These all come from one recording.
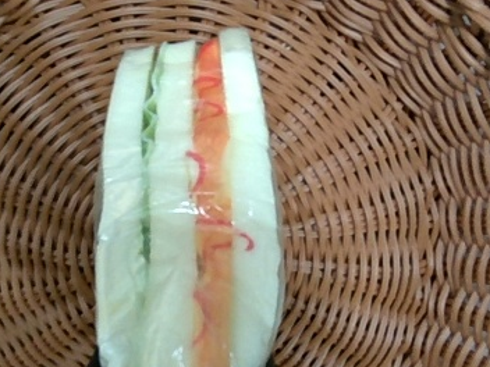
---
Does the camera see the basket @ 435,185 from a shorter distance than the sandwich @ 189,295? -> no
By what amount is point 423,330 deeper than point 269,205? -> 76 millimeters
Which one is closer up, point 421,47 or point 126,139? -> point 126,139
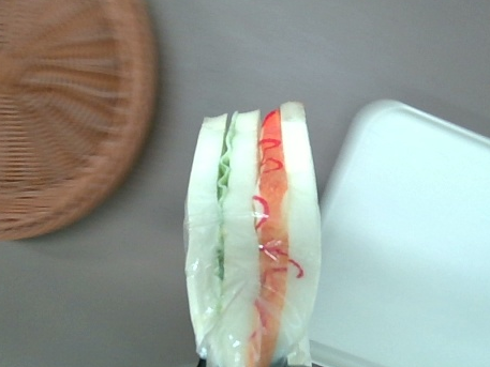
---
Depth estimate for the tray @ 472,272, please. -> 385 millimeters
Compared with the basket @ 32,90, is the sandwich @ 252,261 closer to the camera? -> yes
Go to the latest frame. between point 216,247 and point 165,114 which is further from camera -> point 165,114
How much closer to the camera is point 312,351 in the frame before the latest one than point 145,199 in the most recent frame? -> 186 millimeters
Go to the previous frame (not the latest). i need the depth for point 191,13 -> 208 millimeters
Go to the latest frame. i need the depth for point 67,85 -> 394 millimeters
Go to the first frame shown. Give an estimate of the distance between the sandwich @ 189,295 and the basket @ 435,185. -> 126 millimeters
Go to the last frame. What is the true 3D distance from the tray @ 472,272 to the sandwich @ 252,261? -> 336 millimeters
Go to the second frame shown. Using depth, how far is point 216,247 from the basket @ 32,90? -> 330 millimeters
